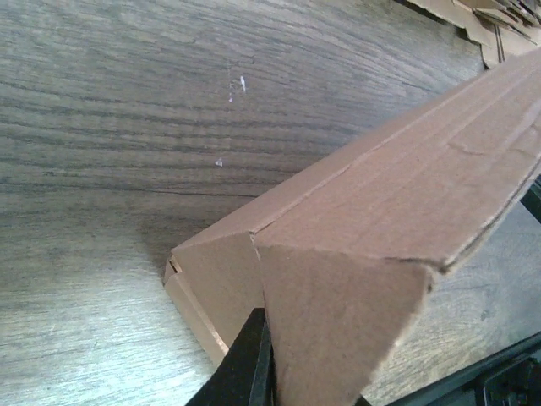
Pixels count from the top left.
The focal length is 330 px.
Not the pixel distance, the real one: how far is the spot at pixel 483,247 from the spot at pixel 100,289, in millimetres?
405 millimetres
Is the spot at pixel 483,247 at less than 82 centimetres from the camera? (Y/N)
Y
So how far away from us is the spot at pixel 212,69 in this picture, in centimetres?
22.8 centimetres
